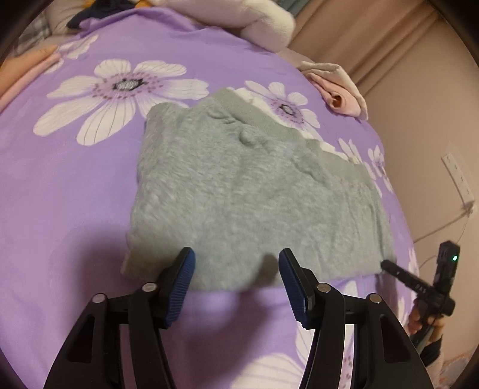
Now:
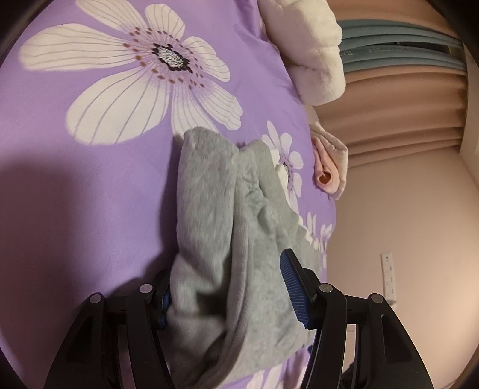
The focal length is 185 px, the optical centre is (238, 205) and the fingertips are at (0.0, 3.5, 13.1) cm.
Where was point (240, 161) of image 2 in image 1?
[198, 109]
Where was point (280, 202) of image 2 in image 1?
[269, 124]
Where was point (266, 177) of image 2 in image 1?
[240, 110]
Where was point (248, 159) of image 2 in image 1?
[207, 103]
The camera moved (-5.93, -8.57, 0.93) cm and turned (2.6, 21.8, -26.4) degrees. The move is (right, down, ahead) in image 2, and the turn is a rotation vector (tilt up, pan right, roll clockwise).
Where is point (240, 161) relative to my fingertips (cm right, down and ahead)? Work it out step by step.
Match in image 1: (198, 109)
Lens distortion: too large to triangulate
Estimated depth ≈ 15.6 cm
Right of the camera = (x - centre x) × depth / focal length = (240 - 238) × 15.6 / 185 = 0.2 cm
Down from the camera = (y - centre y) × depth / focal length = (161 - 205) × 15.6 / 185 = -3.7 cm
From the fingertips = (right, down, depth) - fingertips = (0.2, -3.7, 15.6) - (0.0, 3.5, 13.1) = (0.2, -7.2, 2.5) cm
Between the fingers? no
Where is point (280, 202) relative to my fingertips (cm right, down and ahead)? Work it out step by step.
Match in image 1: (269, 124)
Lens distortion: too large to triangulate
Estimated depth ≈ 22.0 cm
Right of the camera = (x - centre x) × depth / focal length = (280 - 238) × 22.0 / 185 = 5.0 cm
Down from the camera = (y - centre y) × depth / focal length = (202 - 205) × 22.0 / 185 = -0.4 cm
From the fingertips = (right, down, depth) - fingertips = (5.0, -0.4, 22.0) - (0.0, 3.5, 13.1) = (5.0, -3.9, 8.9) cm
Between the fingers? no
